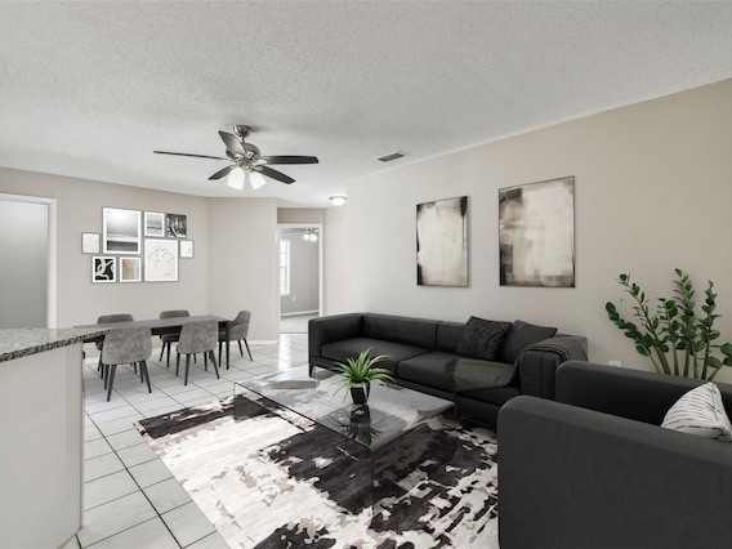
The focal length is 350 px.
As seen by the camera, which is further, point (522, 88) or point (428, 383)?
point (428, 383)

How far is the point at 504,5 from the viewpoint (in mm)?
1894

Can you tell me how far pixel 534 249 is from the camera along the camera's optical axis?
140 inches

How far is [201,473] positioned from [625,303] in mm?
3595

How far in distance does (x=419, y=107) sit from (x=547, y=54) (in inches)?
41.2

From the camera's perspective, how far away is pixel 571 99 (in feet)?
9.73

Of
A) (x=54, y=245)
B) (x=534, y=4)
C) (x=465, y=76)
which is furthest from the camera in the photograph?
(x=54, y=245)

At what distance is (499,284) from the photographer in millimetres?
3835

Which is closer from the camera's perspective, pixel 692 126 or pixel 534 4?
pixel 534 4

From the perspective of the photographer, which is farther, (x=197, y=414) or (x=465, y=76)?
(x=197, y=414)

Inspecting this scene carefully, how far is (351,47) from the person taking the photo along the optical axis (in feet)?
7.33

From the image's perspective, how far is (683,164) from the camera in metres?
2.81

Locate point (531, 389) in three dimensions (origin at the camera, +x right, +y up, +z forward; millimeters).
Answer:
(1224, -853, 2623)

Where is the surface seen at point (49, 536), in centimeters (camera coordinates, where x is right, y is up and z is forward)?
(-149, -123, 162)

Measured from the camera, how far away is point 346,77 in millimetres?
2599

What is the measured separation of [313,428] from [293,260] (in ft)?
26.5

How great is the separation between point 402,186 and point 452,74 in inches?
89.9

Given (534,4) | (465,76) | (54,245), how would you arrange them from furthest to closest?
(54,245) → (465,76) → (534,4)

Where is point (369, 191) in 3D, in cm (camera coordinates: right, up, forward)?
(5, 125, 530)

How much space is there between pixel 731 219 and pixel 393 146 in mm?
2968

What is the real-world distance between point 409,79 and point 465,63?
0.41 metres

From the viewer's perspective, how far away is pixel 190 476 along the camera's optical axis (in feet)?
7.59

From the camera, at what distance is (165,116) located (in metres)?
3.19
